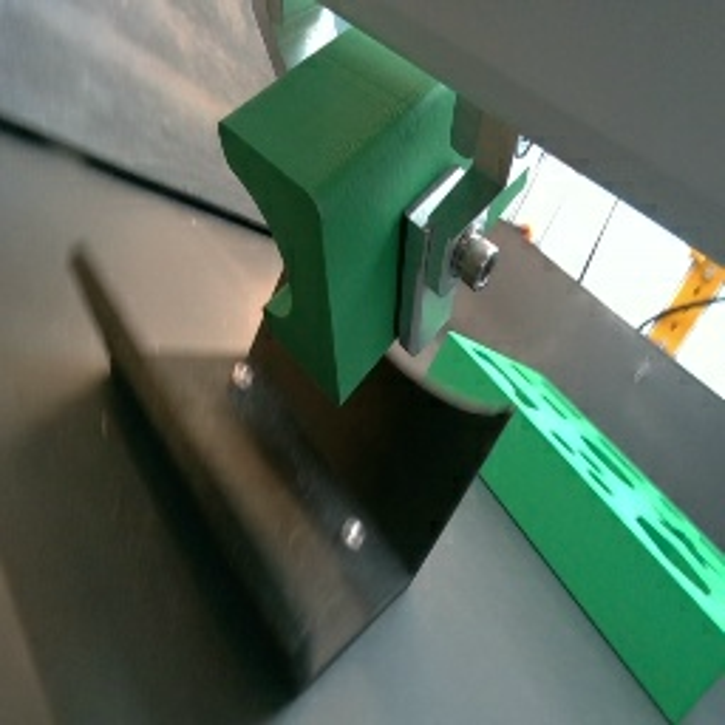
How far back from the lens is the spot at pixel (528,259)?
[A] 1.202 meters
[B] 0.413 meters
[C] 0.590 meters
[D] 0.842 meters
[C]
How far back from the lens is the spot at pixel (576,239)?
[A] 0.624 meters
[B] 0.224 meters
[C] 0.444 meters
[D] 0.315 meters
[A]
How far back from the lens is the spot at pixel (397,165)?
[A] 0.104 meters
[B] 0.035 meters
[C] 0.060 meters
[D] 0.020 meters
[A]
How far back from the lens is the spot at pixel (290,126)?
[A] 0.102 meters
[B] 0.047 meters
[A]
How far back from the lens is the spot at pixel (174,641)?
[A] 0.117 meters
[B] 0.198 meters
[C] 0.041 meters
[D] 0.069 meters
[A]
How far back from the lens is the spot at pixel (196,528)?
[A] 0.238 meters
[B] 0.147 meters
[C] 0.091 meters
[B]
